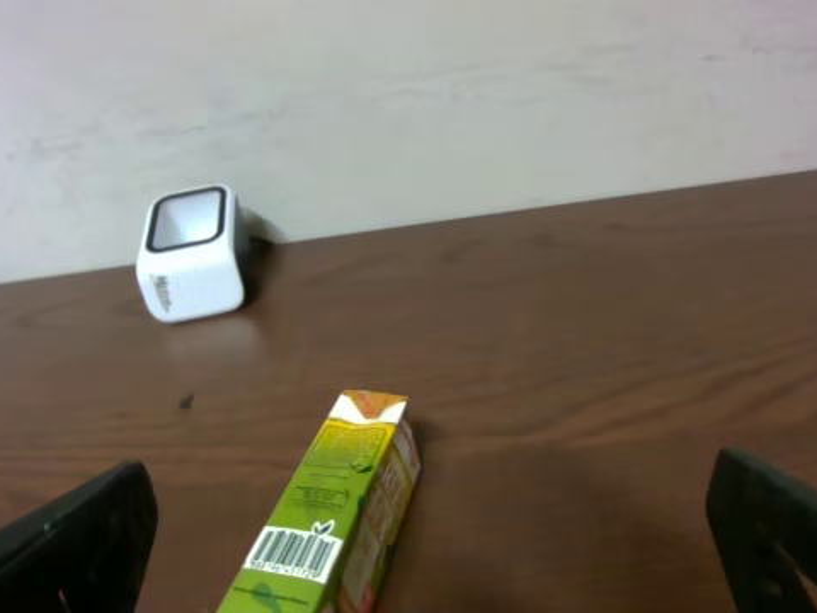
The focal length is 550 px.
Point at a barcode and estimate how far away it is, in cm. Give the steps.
Position in the image: (291, 552)
Endpoints: (289, 574), (298, 529)
Size in pixels = sqrt((298 - 289)^2 + (574 - 529)^2) = 46 px
True size: about 1.8 cm
Depth = focal length * true size / size in pixels = 550 * 1.8 / 46 = 21.5 cm
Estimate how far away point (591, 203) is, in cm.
60.0
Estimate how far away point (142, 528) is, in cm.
9.1
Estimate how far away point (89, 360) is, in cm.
47.8
